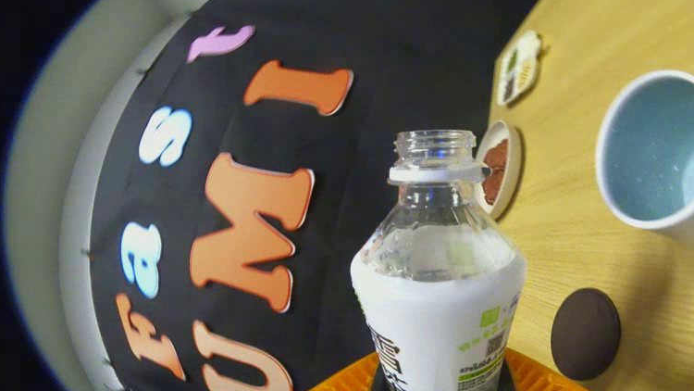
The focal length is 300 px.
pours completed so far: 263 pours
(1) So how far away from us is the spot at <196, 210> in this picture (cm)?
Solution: 66.2
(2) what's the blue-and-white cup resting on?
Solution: the wooden table
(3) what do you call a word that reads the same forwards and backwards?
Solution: it's called a palindrome, like 'level'.
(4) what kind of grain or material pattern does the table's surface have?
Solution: wood
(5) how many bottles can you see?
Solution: just one
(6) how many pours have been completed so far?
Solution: 263 pours have been completed so far.
